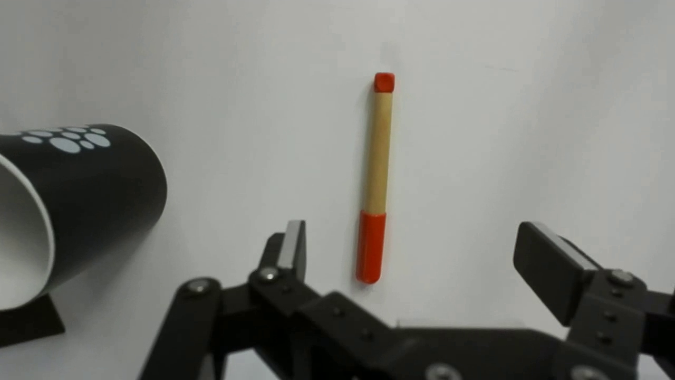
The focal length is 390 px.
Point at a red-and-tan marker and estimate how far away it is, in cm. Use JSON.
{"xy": [379, 169], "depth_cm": 25.0}
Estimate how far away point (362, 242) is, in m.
0.26
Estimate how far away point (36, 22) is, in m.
0.26
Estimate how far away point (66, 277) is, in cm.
20.1
